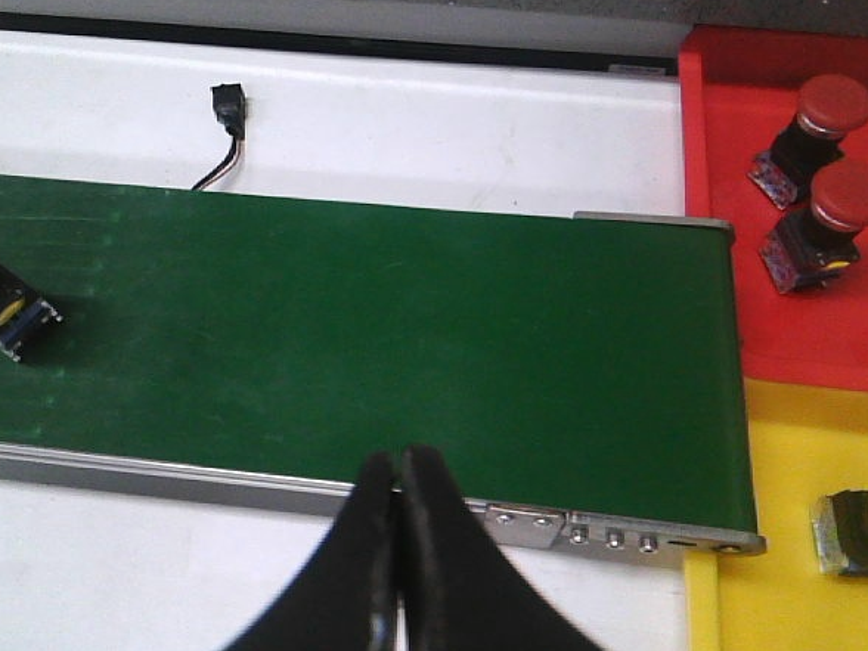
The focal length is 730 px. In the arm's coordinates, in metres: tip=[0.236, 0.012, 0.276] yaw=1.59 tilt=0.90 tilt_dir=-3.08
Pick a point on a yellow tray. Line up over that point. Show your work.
Yellow tray: at (772, 487)
Where the gripper would land: (448, 649)
Offset right in the picture ≈ 0.164 m
Offset up in the picture ≈ 0.077 m
Picture right, in the arm's axes = (cos(yaw), sin(yaw)) = (cos(1.59), sin(1.59)) = (-0.019, 1.000)
Picture up, in the arm's axes = (-sin(yaw), cos(yaw)) = (-1.000, -0.019)
Move = offset right × picture right + offset up × picture up = 0.164 × (-0.019, 1.000) + 0.077 × (-1.000, -0.019) = (-0.080, 0.163) m
New position = tip + move = (0.236, 0.012) + (-0.080, 0.163) = (0.156, 0.175) m
Distance to move = √((-0.080)² + 0.163²) = 0.182 m
Already lined up (within 0.02 m)? 0.182 ≥ 0.02, so no
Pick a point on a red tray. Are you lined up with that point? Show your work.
Red tray: at (727, 194)
Where the gripper would land: (448, 649)
Offset right in the picture ≈ 0.183 m
Offset up in the picture ≈ 0.258 m
Picture right, in the arm's axes = (cos(yaw), sin(yaw)) = (cos(1.59), sin(1.59)) = (-0.019, 1.000)
Picture up, in the arm's axes = (-sin(yaw), cos(yaw)) = (-1.000, -0.019)
Move = offset right × picture right + offset up × picture up = 0.183 × (-0.019, 1.000) + 0.258 × (-1.000, -0.019) = (-0.261, 0.178) m
New position = tip + move = (0.236, 0.012) + (-0.261, 0.178) = (-0.025, 0.190) m
Distance to move = √((-0.261)² + 0.178²) = 0.316 m
Lined up (within 0.02 m)? 0.316 ≥ 0.02, so no
